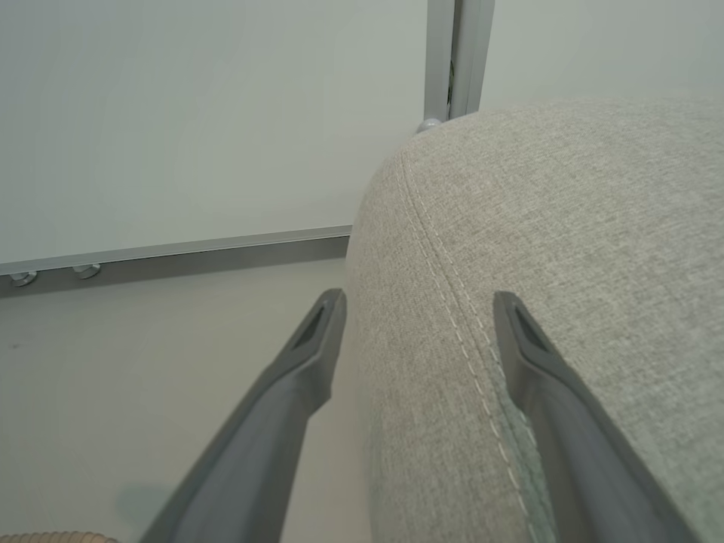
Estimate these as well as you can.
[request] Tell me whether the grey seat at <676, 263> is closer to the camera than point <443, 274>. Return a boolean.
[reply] True
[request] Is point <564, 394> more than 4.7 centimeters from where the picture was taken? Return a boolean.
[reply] True
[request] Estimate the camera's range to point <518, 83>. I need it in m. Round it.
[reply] Point <518, 83> sits about 0.49 meters away.
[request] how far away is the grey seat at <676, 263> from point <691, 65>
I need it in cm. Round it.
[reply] Around 61 centimeters.
